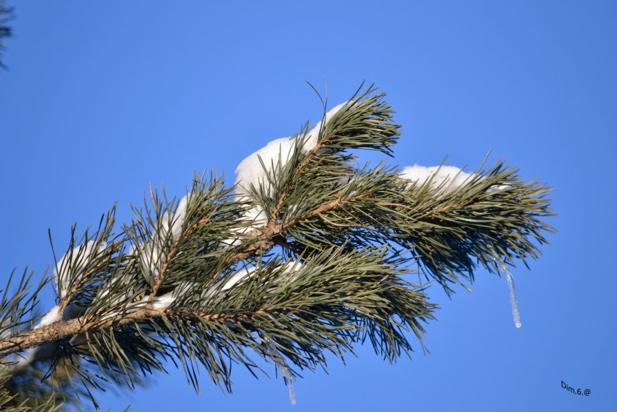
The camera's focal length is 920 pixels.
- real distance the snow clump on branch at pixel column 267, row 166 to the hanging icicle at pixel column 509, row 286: 293 mm.
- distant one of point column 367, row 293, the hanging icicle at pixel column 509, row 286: The hanging icicle at pixel column 509, row 286.
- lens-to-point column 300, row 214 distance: 927 mm.
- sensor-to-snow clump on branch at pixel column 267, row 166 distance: 973 mm.
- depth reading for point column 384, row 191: 940 mm.
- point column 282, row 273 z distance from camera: 865 mm.
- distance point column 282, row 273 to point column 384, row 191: 148 mm.
